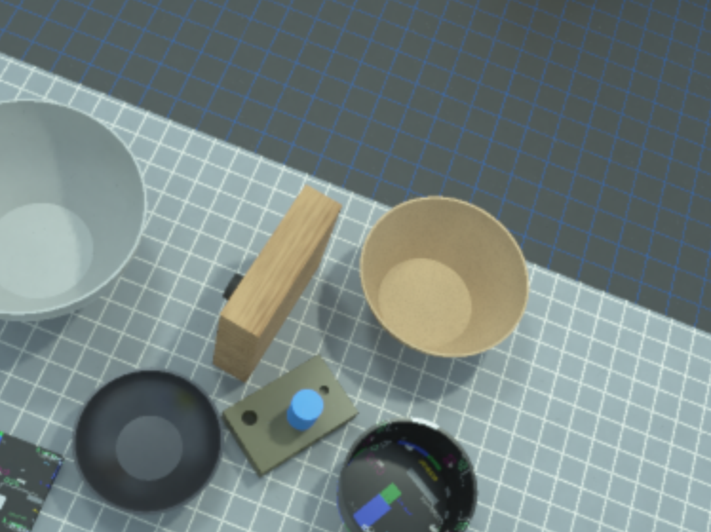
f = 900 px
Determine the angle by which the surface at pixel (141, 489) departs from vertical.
about 57°

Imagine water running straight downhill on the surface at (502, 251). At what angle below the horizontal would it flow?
about 70°

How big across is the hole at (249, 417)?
about 0.5 in

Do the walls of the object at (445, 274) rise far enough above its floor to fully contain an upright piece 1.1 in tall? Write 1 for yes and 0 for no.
1

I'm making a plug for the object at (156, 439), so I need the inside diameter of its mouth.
about 4.2 in

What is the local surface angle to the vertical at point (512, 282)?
about 21°

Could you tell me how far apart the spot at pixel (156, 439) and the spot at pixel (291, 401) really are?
about 4.3 in

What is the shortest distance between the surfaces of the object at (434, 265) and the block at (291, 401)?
about 2.1 in

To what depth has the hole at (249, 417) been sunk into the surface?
about 0.5 in

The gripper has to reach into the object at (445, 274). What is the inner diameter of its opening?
about 5.2 in

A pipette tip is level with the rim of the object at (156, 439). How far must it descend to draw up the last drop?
about 1.1 in

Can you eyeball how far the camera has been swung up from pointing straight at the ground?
about 27°

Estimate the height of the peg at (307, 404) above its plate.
about 1.3 in

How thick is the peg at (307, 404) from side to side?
about 0.9 in

